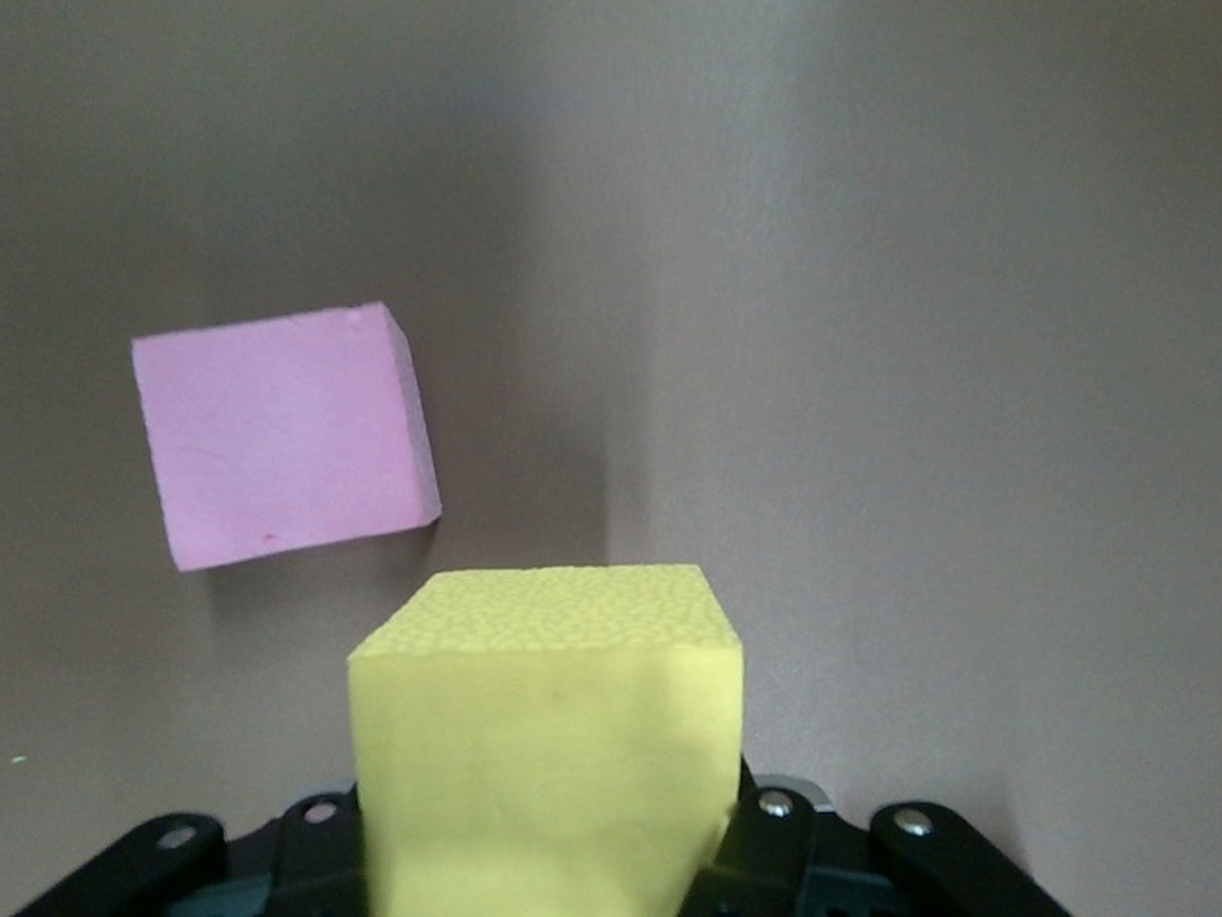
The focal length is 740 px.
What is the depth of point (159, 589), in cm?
24.7
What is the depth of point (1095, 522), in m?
0.257
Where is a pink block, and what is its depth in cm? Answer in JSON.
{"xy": [283, 436], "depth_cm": 19.0}
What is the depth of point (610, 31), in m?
0.251
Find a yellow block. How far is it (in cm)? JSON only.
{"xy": [550, 736], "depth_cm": 11.0}
